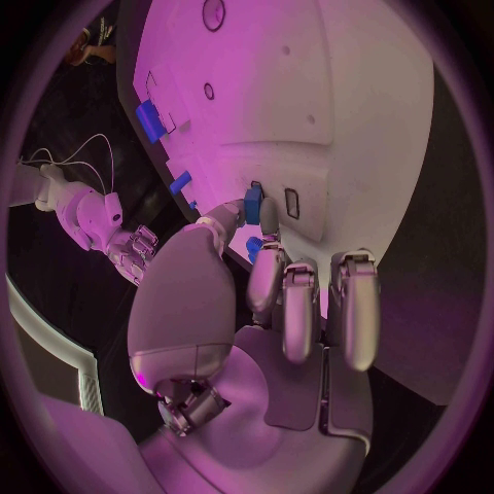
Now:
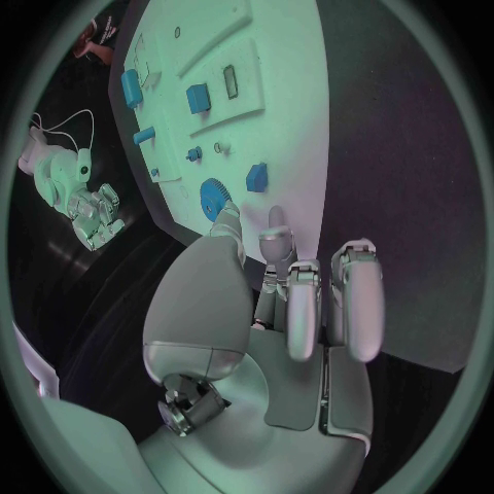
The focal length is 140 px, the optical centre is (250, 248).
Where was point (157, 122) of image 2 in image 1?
[193, 169]
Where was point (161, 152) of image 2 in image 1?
[200, 196]
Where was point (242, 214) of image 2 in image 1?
hidden
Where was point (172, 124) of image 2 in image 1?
[213, 179]
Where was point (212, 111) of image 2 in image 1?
hidden
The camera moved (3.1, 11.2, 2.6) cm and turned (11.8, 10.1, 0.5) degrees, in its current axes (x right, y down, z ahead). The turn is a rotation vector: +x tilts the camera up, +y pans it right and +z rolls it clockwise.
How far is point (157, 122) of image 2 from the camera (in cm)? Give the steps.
In image 1: (193, 169)
Lens distortion: too large to triangulate
Depth ≈ 16.5 cm
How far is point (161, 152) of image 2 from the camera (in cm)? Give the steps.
In image 1: (200, 196)
Lens distortion: too large to triangulate
Depth ≈ 20.0 cm
